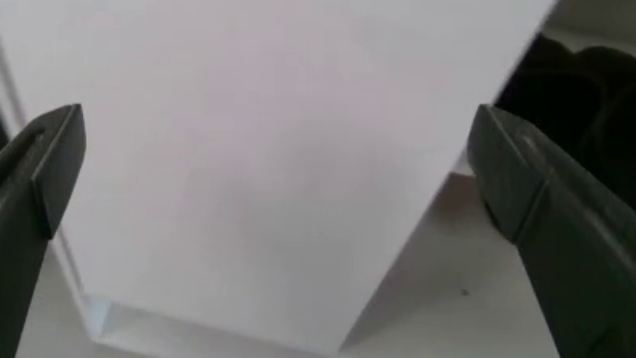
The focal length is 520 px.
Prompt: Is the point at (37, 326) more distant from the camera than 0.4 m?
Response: Yes.

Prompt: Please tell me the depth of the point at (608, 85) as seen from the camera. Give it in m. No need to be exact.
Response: 0.40 m.

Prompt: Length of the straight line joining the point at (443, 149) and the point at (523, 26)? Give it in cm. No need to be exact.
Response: 7 cm.

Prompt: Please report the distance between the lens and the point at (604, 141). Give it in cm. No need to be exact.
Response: 40 cm.

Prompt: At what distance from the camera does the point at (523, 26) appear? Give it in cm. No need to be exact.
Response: 22 cm.

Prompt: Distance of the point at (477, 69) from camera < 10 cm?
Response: No.

